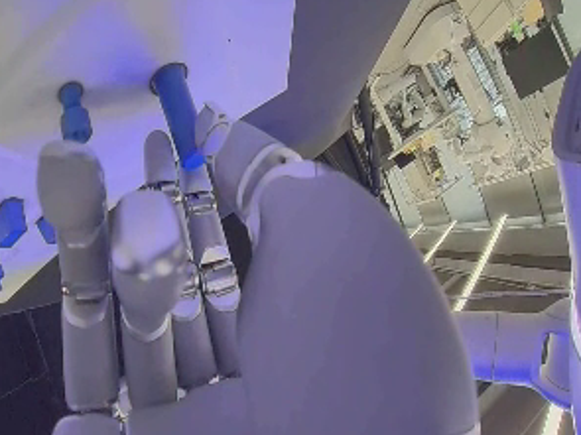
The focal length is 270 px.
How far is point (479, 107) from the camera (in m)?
2.195
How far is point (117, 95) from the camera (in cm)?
12.2
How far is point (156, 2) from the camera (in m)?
0.093
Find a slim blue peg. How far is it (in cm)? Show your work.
Pixel: (178, 119)
Endpoints: (165, 66), (189, 170)
Apparent span = √((189 - 165)² + (170 - 66)²) = 107 px
Physical span ≈ 4.8 cm
Depth = focal length × physical span / apparent span = 270 × 4.8 / 107 = 12.1 cm
